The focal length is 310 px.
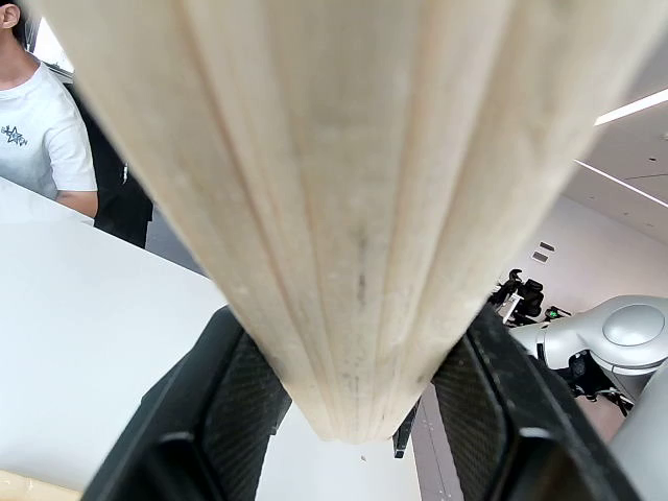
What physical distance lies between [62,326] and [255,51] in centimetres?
51.0

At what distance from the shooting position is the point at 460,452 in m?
0.066

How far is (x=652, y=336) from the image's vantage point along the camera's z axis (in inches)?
9.78

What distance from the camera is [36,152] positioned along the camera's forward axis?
851 millimetres

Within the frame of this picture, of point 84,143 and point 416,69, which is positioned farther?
point 84,143

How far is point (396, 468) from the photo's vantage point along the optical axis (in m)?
0.419

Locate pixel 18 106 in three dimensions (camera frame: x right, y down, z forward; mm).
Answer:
(-852, -429, 808)

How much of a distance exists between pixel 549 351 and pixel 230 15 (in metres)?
0.381

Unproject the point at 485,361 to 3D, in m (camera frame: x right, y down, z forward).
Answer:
(0.026, 0.017, 0.058)

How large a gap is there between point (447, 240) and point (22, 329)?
507 mm

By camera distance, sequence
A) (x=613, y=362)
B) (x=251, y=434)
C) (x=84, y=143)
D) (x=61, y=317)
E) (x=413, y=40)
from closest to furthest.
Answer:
(x=413, y=40) → (x=251, y=434) → (x=613, y=362) → (x=61, y=317) → (x=84, y=143)

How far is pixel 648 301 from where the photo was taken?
0.258 m

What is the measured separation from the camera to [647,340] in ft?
0.821

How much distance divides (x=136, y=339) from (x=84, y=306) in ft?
0.316

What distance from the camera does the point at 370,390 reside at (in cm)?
7.7

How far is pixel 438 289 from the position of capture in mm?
53

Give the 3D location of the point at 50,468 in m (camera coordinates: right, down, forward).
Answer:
(-0.235, 0.157, 0.248)

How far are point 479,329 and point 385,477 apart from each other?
0.415 meters

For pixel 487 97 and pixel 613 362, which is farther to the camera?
pixel 613 362

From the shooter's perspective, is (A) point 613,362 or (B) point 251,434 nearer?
(B) point 251,434

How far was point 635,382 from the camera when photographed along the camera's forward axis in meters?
0.257

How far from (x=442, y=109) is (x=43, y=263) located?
66.8cm

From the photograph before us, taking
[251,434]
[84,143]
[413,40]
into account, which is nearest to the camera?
[413,40]
